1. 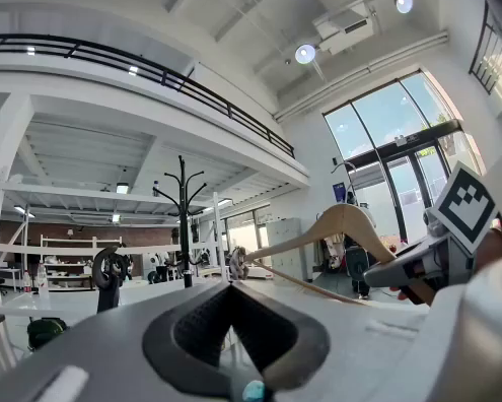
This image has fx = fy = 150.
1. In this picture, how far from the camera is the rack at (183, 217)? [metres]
0.89 metres
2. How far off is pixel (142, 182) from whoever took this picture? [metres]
2.60 metres
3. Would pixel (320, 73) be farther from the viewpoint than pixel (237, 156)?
yes
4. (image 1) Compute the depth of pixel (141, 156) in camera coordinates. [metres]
1.99 metres
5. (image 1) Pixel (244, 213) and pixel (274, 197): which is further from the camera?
pixel (244, 213)
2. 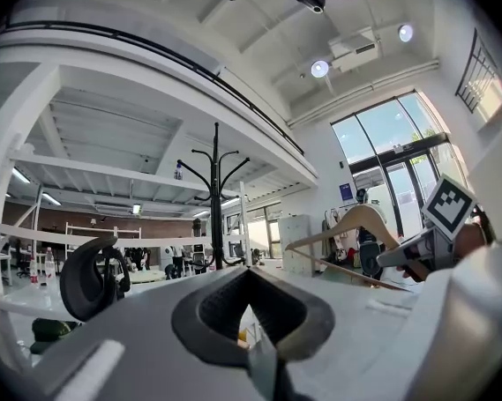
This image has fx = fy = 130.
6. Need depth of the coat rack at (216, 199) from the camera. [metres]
0.63 metres
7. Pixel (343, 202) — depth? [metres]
3.31 metres
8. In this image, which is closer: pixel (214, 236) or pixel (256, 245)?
pixel (214, 236)
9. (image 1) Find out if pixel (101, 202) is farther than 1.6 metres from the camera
no
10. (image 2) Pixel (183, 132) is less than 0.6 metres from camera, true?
no
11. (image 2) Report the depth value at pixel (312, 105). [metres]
3.73 metres
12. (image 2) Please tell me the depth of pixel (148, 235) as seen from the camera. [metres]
3.76 metres
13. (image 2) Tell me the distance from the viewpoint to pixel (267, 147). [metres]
1.90 metres
